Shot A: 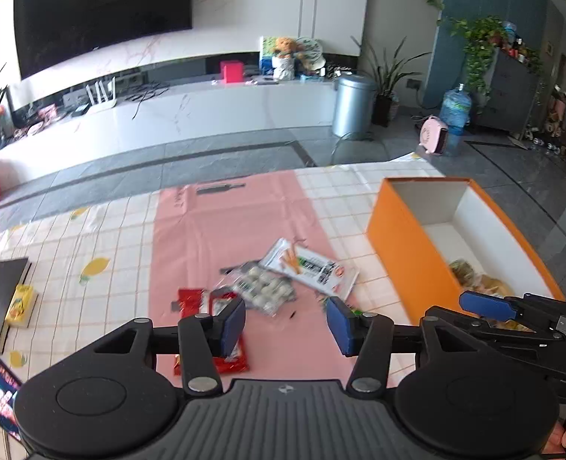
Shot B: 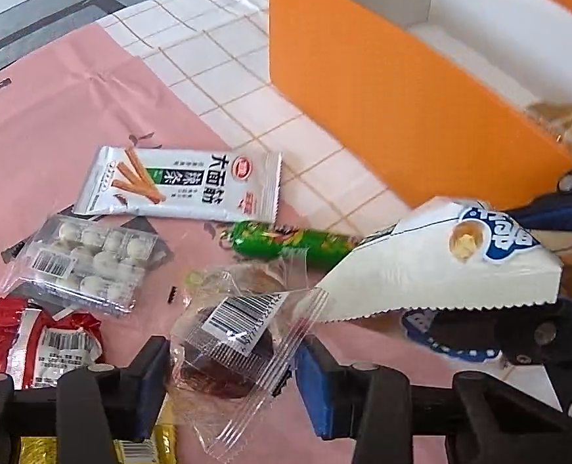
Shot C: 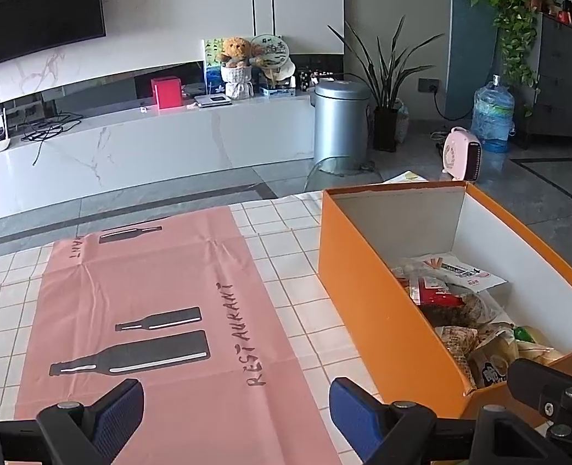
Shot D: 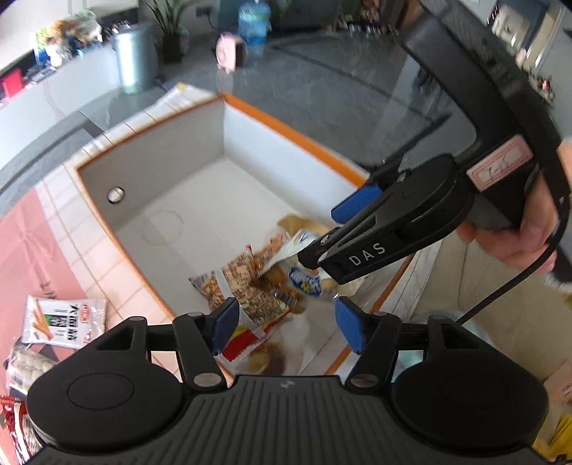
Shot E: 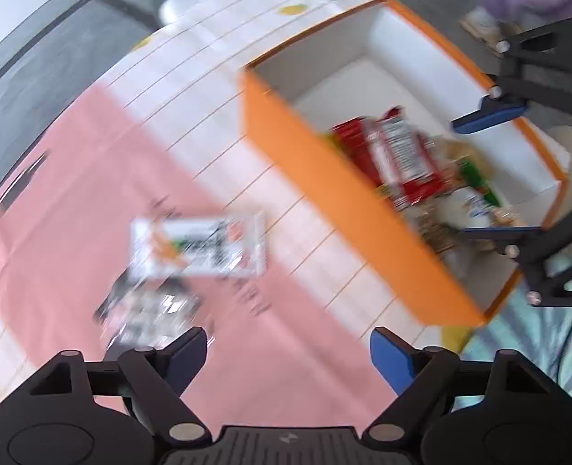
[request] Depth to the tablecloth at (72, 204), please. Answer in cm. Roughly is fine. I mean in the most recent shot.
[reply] It's roughly 30 centimetres from the lens.
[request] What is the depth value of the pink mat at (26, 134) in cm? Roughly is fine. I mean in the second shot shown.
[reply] Somewhere near 36 centimetres.
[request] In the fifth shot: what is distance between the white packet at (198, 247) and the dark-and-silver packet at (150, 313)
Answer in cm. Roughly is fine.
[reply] I'd say 7 centimetres.
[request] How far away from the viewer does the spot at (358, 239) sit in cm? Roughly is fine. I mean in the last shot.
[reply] 29 centimetres.
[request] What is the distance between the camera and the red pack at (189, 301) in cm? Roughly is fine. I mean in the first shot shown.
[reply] Around 34 centimetres.
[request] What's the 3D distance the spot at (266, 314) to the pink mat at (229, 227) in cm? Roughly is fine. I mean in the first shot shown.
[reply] Roughly 18 centimetres.
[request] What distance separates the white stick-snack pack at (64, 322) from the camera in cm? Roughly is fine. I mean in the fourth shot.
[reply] Looks like 21 centimetres.
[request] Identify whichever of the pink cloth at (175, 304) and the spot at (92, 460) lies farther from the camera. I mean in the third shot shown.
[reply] The pink cloth at (175, 304), I'd say.
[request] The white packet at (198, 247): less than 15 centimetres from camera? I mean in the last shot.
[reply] No
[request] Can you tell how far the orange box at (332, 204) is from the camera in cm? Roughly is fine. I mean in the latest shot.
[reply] About 28 centimetres.
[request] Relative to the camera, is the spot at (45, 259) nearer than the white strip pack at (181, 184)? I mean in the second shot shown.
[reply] Yes
